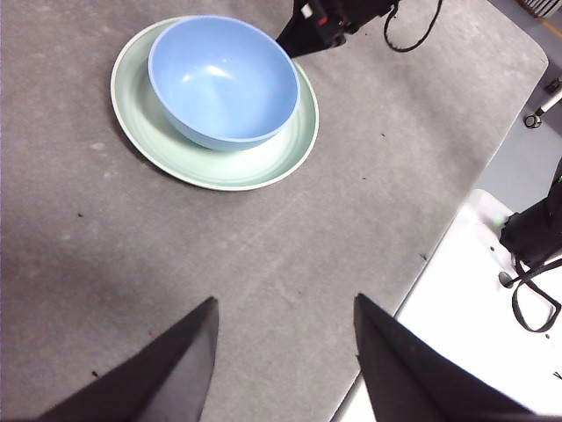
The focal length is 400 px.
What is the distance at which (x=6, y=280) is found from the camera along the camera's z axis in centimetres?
27.9

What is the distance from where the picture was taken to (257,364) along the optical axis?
0.314 meters

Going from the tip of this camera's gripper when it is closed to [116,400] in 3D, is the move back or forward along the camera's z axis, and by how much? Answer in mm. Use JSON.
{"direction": "back", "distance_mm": 52}

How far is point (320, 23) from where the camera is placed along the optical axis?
1.336ft

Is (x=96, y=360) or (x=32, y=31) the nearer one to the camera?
(x=96, y=360)

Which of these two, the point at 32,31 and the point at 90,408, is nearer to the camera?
the point at 90,408

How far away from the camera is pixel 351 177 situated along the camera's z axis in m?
0.444

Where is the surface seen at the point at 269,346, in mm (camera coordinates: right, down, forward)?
(-15, 110, 324)

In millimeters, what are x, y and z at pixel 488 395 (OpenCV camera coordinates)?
(36, 33, 71)

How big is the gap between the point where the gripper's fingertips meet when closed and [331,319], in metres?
0.244

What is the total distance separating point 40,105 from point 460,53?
60.8 centimetres

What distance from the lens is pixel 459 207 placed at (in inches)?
18.96

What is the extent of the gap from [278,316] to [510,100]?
21.43 inches

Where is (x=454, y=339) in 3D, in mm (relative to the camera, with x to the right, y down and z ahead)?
(161, 124, 388)

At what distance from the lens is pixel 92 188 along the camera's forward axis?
332mm

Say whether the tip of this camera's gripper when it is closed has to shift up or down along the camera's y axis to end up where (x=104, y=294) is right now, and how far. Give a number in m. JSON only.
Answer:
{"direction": "down", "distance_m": 0.032}

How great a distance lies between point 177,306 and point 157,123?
0.573 ft

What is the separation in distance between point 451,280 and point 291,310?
185 millimetres

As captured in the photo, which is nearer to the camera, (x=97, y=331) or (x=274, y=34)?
(x=97, y=331)

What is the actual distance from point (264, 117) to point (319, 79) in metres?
0.132

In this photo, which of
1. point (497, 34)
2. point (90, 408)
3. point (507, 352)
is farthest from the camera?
point (497, 34)

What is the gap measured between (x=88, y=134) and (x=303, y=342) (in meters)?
0.260

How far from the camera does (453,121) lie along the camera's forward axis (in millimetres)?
560

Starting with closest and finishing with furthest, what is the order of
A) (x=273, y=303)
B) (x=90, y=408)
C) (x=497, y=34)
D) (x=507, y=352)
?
(x=90, y=408)
(x=273, y=303)
(x=507, y=352)
(x=497, y=34)

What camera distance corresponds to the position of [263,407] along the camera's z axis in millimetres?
302

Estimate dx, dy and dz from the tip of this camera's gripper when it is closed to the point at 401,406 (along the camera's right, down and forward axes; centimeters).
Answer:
(2.3, 1.1, -4.0)

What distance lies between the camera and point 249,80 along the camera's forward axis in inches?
16.70
